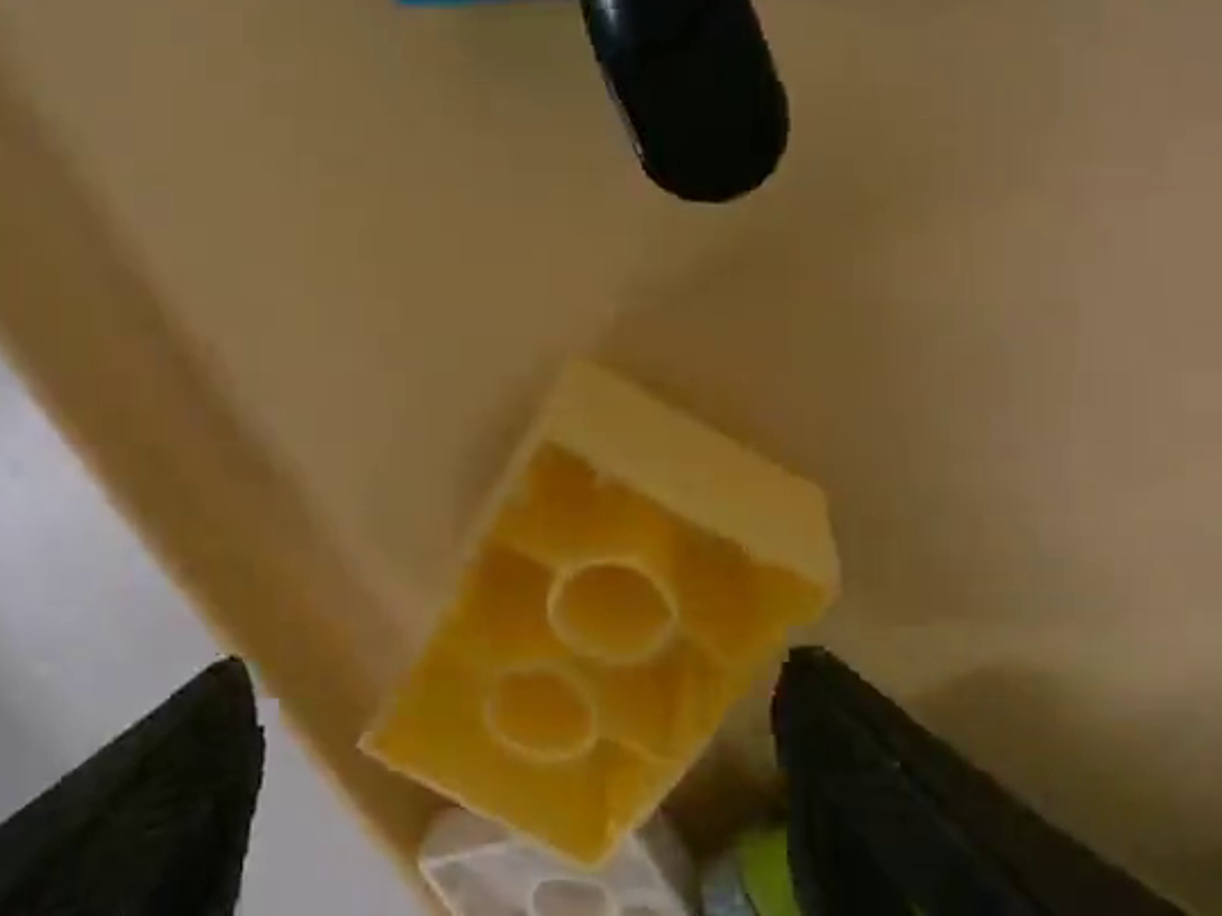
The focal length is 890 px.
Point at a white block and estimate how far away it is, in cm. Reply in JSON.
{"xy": [542, 876], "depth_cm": 11.9}
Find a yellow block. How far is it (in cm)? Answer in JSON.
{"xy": [611, 611], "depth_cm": 9.5}
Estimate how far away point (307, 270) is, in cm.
11.0
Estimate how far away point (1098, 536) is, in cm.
10.3
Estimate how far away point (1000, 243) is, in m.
0.093
